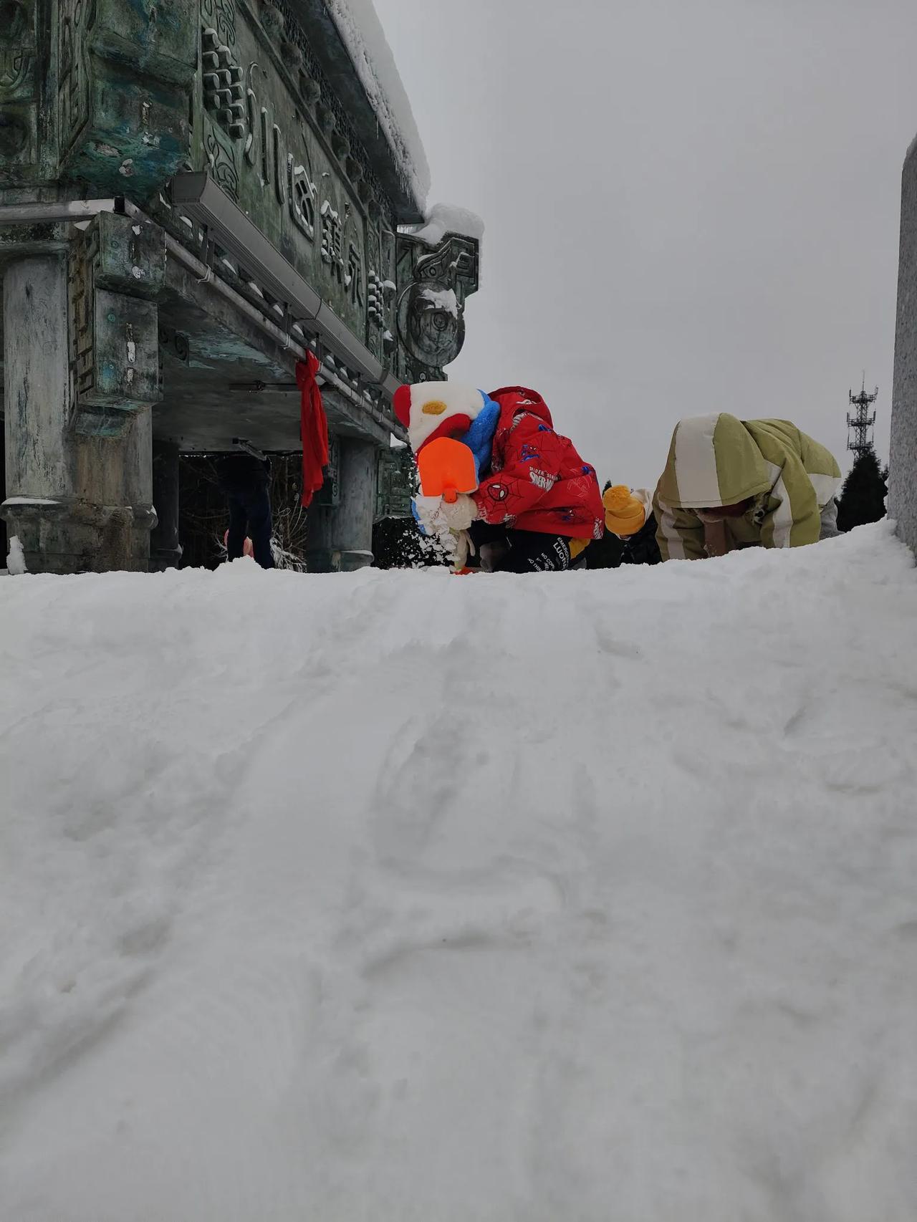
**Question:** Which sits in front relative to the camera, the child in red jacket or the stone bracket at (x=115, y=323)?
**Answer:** child in red jacket

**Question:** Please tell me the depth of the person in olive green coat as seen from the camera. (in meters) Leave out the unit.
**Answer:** 2.80

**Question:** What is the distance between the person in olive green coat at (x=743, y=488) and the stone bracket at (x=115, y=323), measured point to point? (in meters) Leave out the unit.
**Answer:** 2.41

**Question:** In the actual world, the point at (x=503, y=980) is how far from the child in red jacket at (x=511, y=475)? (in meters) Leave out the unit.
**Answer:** 1.75

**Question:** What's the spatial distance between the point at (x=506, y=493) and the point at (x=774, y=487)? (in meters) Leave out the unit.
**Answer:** 0.84

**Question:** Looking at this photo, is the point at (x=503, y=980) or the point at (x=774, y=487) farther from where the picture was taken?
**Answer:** point at (x=774, y=487)

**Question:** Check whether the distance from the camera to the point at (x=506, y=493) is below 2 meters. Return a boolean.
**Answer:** False

